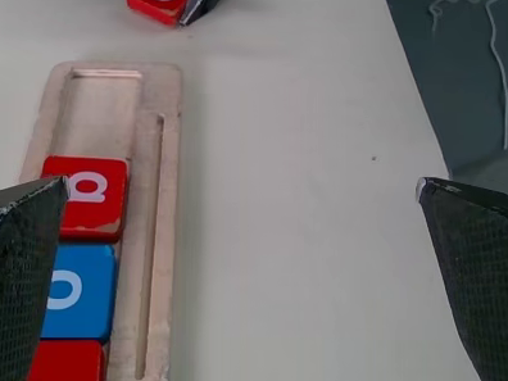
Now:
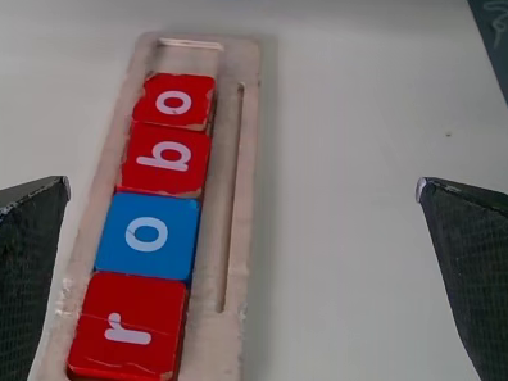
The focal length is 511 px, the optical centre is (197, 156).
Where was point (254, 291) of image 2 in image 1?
[178, 348]
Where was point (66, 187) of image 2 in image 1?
on the gripper
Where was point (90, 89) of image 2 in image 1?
[1, 131]
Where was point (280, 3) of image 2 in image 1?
[202, 22]
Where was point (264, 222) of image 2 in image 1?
[188, 269]
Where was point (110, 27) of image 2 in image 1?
[23, 59]
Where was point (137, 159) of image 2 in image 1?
hidden
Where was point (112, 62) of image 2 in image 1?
[24, 99]
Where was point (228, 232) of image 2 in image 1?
[149, 286]
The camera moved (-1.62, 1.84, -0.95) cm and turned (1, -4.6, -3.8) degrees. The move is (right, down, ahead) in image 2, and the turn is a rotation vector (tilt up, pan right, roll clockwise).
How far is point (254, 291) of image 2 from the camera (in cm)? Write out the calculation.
In image 1: (178, 348)
Lens distortion: small
Without the rotation = (178, 348) rotated by (-1, 4.6, 3.8) degrees = (206, 358)
Shift in y = 358 - 291 = 67 px
Pixels from centre = 358 - 156 = 202 px
Depth = (focal length * move down - pixels from centre * move ahead) / shift = (511 * 1.84 - 202 * (-0.95)) / 67 = (940.24 - (-191.9)) / 67 = 1132.14 / 67 = 16.9 cm
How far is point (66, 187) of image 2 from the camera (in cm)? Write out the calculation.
In image 1: it moves with the camera, so can't triangulate
Estimated depth ~ 9.9 cm
